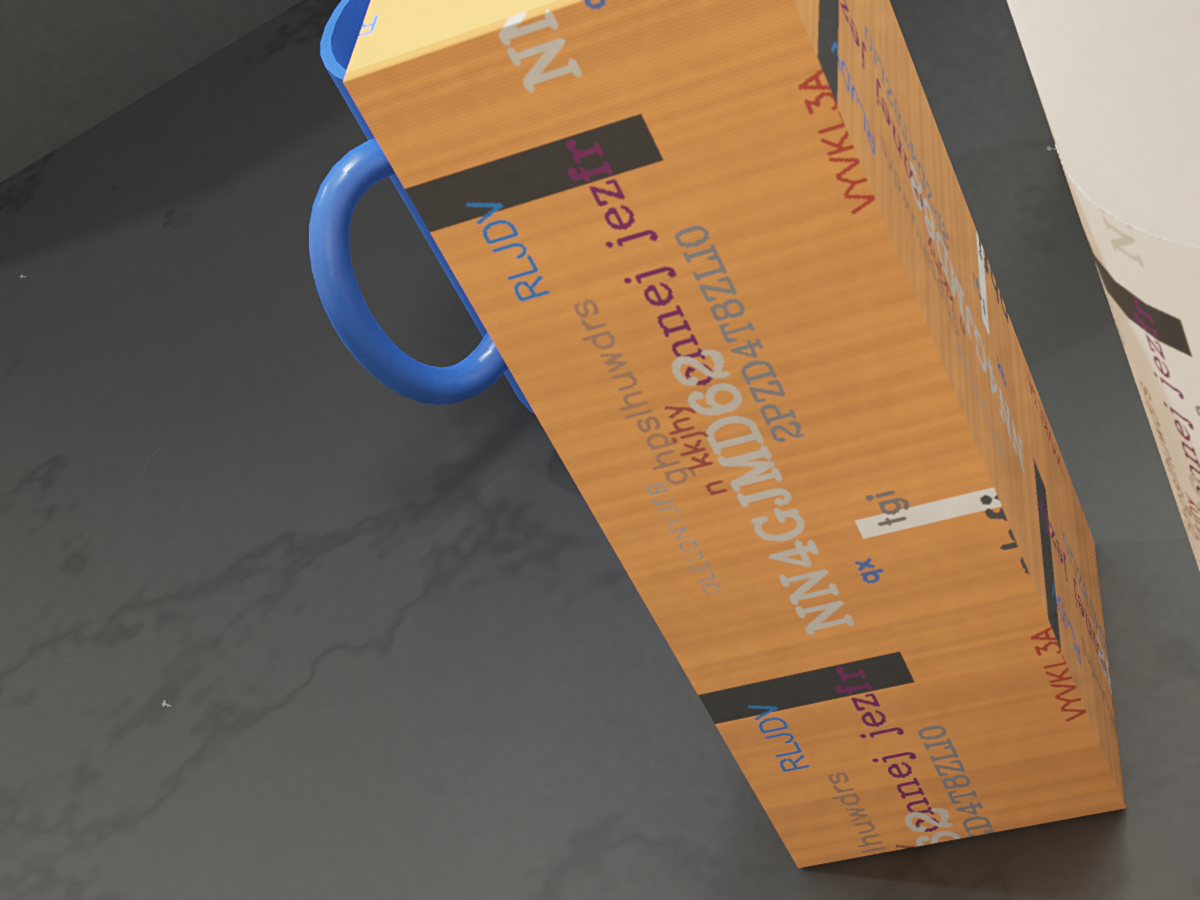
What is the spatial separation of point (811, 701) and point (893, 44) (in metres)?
0.121

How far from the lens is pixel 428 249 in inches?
26.23

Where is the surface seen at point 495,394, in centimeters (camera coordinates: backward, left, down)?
(-59.1, 3.0, -1.6)

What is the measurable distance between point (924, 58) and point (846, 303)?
323 millimetres

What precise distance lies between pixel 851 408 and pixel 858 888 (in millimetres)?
120

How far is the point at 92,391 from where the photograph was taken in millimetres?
689

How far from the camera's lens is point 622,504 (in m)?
0.358

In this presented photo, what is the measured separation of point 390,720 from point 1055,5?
0.979 ft

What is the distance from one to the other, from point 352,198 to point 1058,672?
220 millimetres

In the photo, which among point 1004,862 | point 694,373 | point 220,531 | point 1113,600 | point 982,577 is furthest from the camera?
point 220,531

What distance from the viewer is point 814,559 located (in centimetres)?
36.2

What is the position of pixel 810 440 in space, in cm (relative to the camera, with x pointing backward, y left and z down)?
(-34.4, -3.5, -0.2)

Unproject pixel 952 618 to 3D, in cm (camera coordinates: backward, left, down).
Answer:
(-36.9, -6.3, 3.0)

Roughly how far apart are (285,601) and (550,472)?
0.080 metres

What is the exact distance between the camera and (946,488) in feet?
1.143

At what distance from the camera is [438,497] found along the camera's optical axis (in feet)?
1.856

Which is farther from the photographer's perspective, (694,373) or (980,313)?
(980,313)

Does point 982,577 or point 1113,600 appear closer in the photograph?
point 982,577

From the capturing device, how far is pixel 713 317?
32.9 centimetres

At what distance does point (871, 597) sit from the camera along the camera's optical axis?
1.205 ft

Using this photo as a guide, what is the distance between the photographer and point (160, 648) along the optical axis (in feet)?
1.862

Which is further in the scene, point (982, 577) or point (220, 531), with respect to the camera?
point (220, 531)

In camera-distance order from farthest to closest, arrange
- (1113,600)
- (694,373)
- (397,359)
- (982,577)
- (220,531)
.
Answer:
(220,531), (397,359), (1113,600), (982,577), (694,373)
